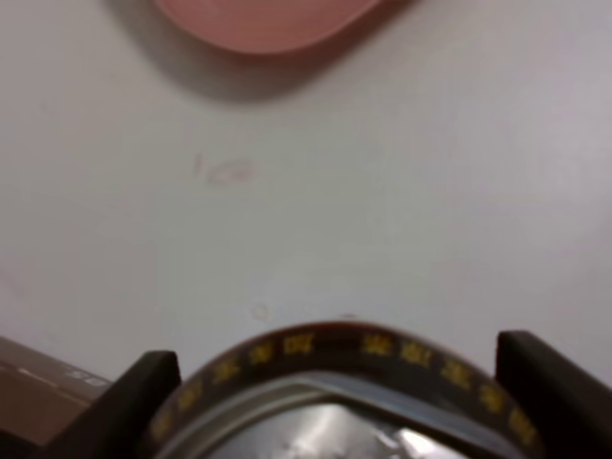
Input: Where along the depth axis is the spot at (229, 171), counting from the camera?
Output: Maybe 24cm.
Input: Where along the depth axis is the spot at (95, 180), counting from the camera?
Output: Maybe 24cm.
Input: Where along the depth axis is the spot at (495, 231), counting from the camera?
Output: Maybe 23cm.
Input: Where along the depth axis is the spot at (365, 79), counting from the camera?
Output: Maybe 23cm.
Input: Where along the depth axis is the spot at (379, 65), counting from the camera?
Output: Maybe 23cm.
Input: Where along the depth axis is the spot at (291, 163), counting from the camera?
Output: Maybe 24cm.
